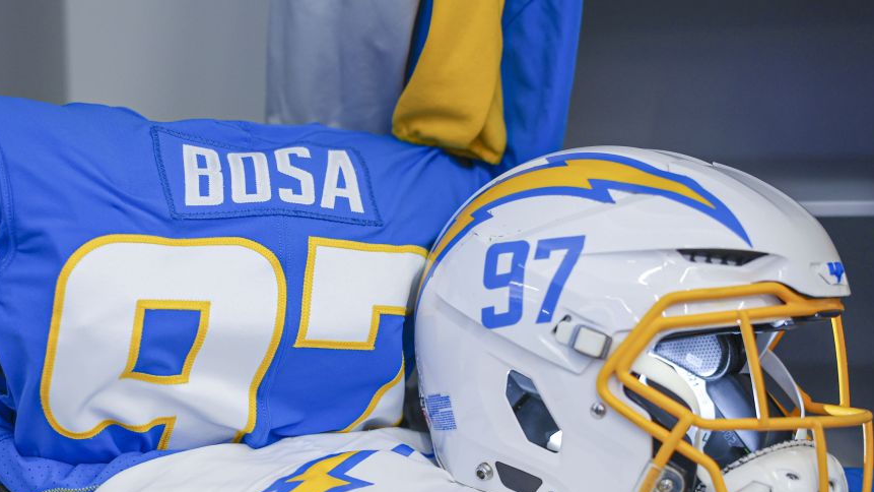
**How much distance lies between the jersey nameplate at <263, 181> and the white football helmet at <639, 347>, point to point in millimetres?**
My estimate is 331 mm.

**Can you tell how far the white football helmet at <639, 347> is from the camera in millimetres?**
Roughly 1045 mm.

